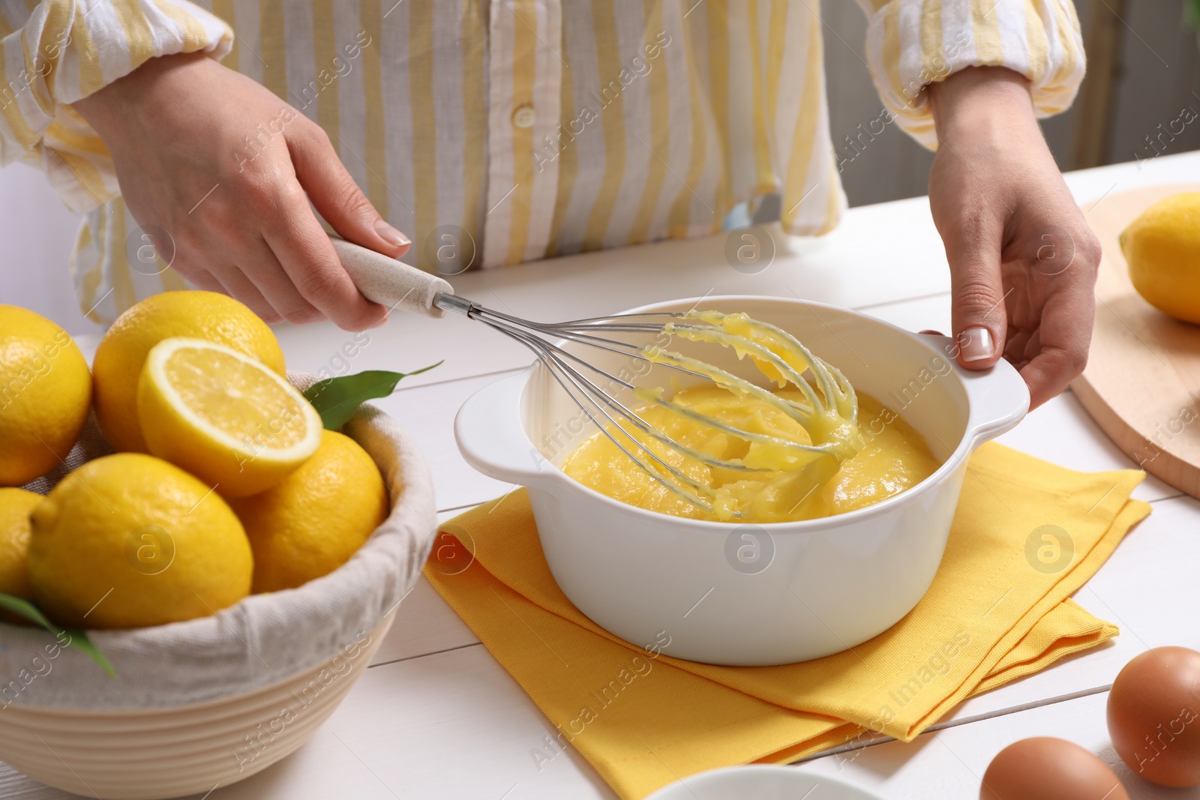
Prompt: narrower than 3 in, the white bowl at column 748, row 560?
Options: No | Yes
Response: No

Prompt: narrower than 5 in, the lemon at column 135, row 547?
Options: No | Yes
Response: Yes

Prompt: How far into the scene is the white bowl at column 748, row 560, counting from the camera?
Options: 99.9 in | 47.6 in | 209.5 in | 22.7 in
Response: 22.7 in

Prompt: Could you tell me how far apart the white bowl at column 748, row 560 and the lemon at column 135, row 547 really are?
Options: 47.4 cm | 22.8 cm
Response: 22.8 cm

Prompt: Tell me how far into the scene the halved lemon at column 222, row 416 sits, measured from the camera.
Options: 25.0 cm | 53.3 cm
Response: 53.3 cm

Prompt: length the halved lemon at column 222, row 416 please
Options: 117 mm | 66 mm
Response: 66 mm

